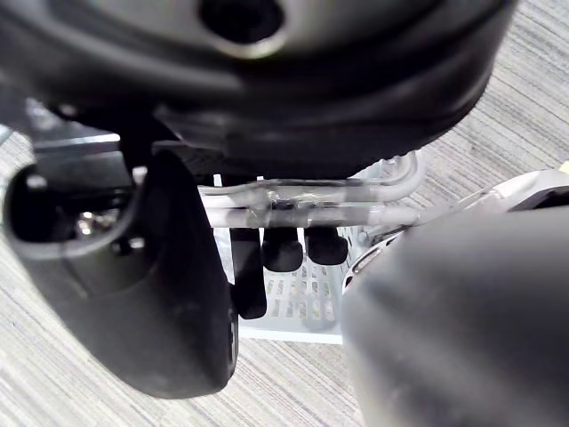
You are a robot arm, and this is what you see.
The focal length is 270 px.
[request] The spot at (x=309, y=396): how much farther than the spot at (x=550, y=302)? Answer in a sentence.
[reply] The camera's distance to the spot at (x=309, y=396) is greater than its distance to the spot at (x=550, y=302) by 19.7 in.
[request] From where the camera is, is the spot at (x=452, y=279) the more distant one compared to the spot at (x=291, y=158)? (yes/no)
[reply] Yes.
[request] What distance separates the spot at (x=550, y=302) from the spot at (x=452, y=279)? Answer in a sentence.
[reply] The distance from the spot at (x=550, y=302) to the spot at (x=452, y=279) is 1.1 in.
